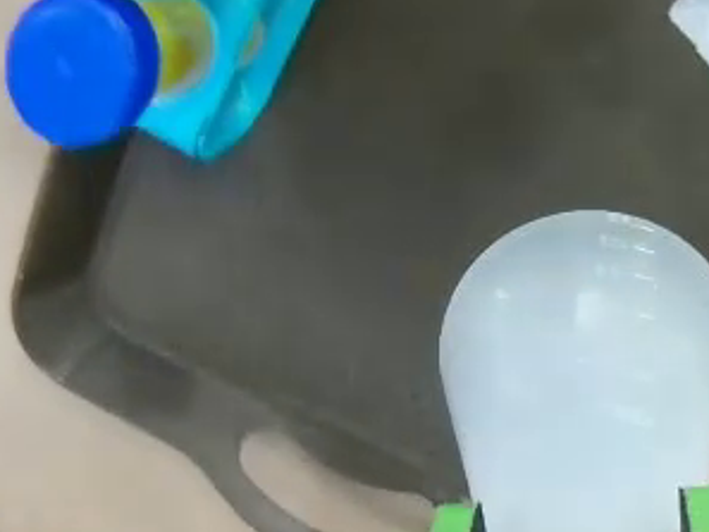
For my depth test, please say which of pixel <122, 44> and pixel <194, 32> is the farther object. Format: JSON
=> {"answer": "pixel <194, 32>"}
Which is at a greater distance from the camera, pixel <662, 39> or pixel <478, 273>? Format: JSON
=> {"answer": "pixel <662, 39>"}
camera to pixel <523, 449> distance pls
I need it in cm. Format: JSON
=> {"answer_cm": 15.6}
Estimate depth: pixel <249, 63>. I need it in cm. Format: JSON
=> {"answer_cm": 24.6}
